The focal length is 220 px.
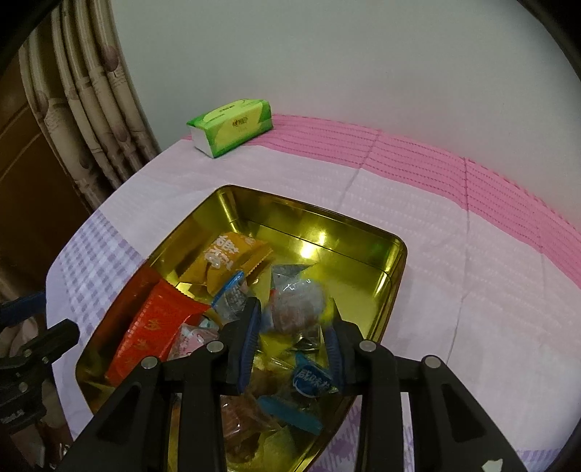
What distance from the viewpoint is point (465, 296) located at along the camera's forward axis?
0.488ft

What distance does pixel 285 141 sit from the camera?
34.2 centimetres

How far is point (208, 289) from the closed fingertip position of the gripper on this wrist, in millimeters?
78

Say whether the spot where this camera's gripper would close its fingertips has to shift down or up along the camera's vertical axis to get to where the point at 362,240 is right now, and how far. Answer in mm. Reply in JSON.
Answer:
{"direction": "up", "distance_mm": 41}

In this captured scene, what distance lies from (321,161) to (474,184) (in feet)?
0.761

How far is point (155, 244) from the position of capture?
0.755 ft

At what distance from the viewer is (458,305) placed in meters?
0.146

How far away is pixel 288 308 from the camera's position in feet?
0.303

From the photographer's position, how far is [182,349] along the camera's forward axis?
4.64 inches

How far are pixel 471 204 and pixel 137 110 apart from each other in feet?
3.670

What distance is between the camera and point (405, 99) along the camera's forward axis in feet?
0.870

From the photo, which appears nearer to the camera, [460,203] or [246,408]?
[246,408]

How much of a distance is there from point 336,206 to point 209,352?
7.78 inches

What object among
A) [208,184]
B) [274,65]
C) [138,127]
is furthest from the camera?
[138,127]

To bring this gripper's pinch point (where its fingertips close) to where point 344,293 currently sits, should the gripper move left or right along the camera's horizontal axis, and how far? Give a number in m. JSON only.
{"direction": "right", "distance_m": 0.043}

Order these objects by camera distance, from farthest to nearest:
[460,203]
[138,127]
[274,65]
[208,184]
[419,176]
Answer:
[138,127] > [274,65] > [208,184] > [419,176] > [460,203]

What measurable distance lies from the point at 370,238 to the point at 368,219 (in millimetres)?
69

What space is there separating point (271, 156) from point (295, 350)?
273 millimetres

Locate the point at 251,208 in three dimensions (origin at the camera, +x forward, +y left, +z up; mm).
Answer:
(211, 36, 36)

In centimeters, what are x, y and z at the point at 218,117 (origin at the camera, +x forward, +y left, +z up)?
(30.9, 11.5, 20.9)

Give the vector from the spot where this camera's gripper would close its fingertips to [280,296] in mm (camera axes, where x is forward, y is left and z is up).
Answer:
(-34, 5, 15)

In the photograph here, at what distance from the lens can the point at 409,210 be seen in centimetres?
21.7

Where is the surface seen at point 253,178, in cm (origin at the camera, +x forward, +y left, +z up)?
(28.4, 4.6, 8.9)

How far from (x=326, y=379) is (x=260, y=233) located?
0.489 feet

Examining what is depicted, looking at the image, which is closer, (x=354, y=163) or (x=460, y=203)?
(x=460, y=203)

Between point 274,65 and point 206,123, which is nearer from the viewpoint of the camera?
point 206,123

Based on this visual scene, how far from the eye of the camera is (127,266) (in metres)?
0.214
